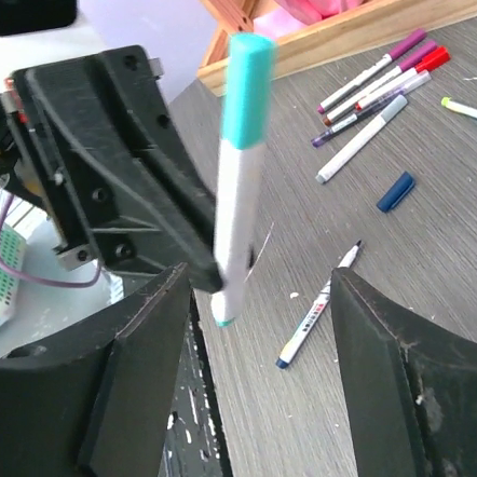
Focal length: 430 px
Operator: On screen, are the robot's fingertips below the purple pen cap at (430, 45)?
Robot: yes
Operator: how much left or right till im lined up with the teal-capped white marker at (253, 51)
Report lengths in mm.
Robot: 1 millimeter to the left
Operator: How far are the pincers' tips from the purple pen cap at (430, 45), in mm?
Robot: 398 millimeters
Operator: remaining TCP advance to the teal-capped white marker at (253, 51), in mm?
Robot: 20 millimeters
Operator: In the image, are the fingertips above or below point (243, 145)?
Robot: below
